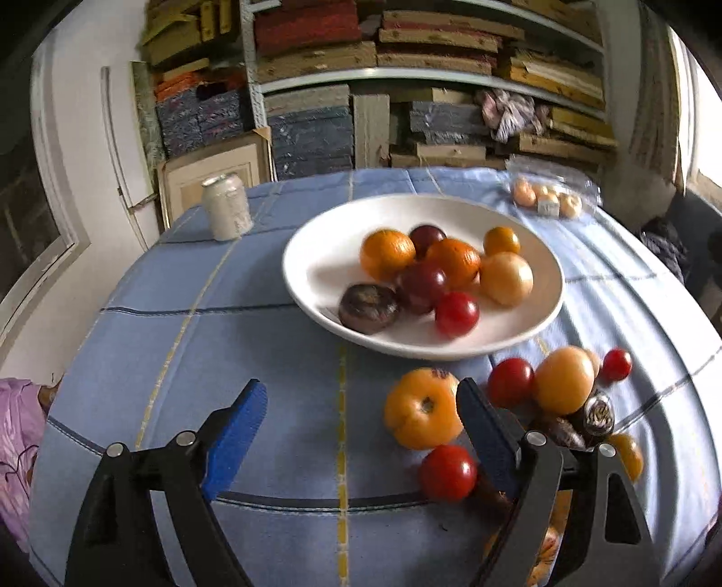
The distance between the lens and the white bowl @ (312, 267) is 0.253 m.
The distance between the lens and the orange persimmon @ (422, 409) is 0.130 m.
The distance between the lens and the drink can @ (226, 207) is 0.322 m.
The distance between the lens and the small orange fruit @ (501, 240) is 0.235 m.
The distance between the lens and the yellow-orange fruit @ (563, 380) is 0.126 m.
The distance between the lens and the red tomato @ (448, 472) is 0.110 m.
